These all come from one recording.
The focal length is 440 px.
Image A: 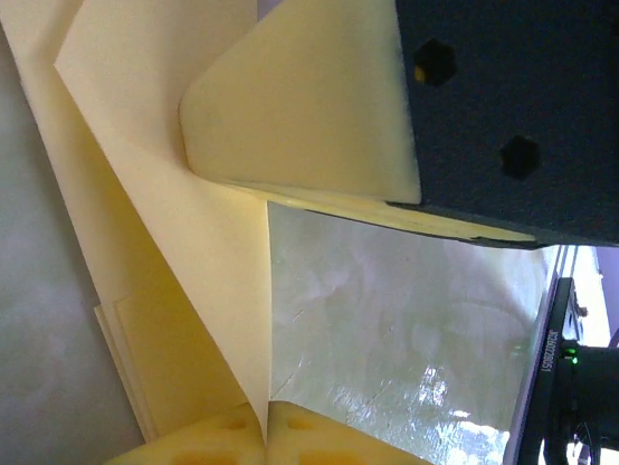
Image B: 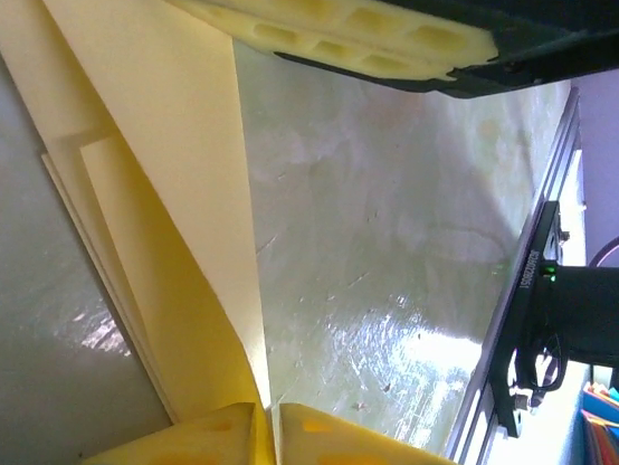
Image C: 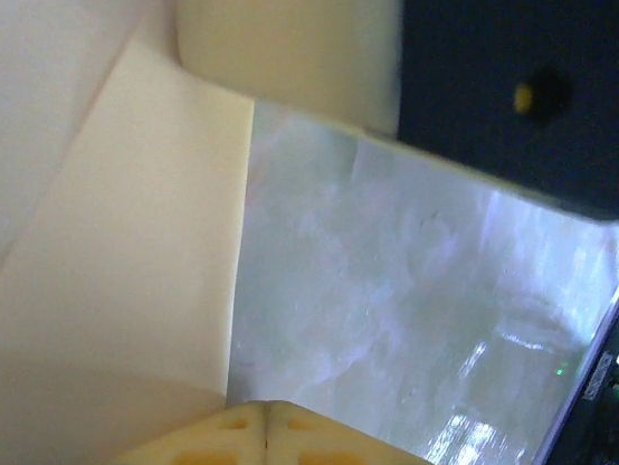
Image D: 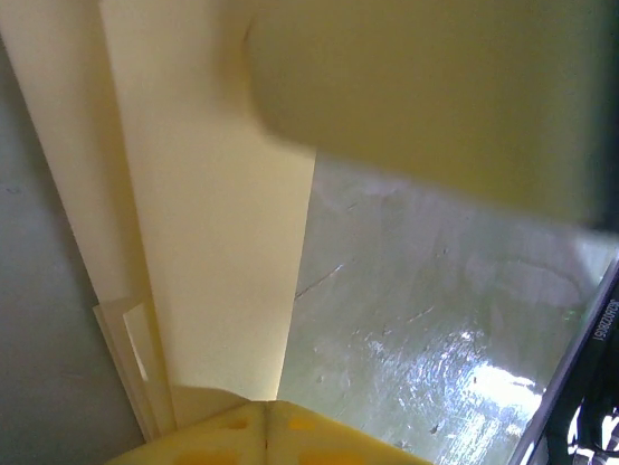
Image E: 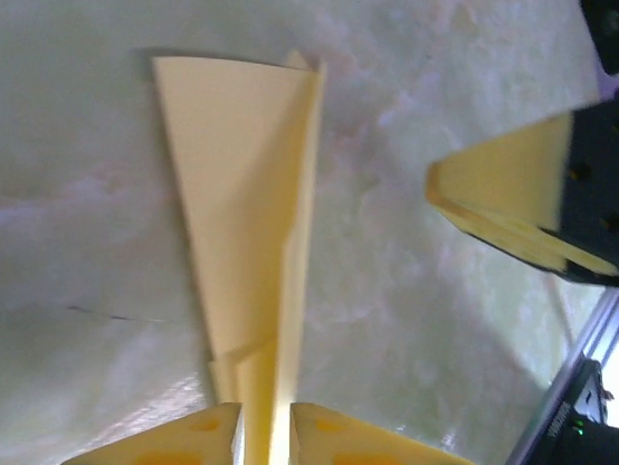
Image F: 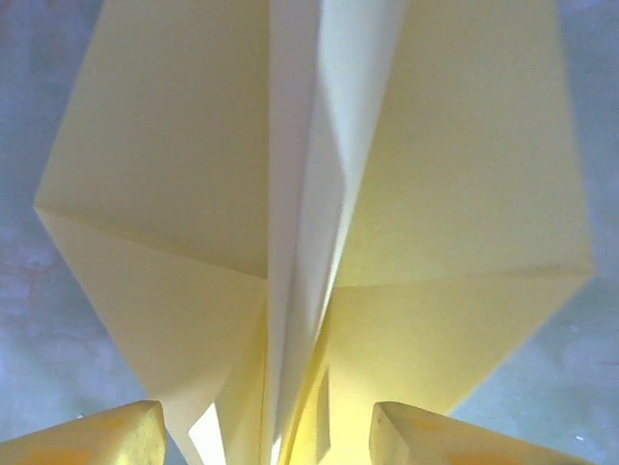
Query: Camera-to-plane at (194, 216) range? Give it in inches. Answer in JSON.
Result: {"value_in": 4.2}
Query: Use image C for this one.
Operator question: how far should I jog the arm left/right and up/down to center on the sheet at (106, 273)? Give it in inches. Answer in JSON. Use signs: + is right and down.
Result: {"right_in": -1.0, "down_in": -1.4}
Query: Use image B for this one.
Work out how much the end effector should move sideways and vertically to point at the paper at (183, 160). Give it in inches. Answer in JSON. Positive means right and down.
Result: {"right_in": -0.7, "down_in": -1.9}
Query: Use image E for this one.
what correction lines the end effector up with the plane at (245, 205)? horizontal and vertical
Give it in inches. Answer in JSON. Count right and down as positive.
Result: {"right_in": -0.3, "down_in": -0.4}
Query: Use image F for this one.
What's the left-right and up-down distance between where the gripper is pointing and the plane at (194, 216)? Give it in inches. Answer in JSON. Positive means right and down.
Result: {"right_in": -0.7, "down_in": -1.2}
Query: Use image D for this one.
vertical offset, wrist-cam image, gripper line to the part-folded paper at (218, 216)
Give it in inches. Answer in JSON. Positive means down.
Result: {"down_in": -1.6}
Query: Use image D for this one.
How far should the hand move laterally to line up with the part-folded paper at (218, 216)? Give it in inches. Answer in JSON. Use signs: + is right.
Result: {"right_in": -0.4}
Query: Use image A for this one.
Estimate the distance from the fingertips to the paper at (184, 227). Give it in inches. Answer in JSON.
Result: {"value_in": 1.6}
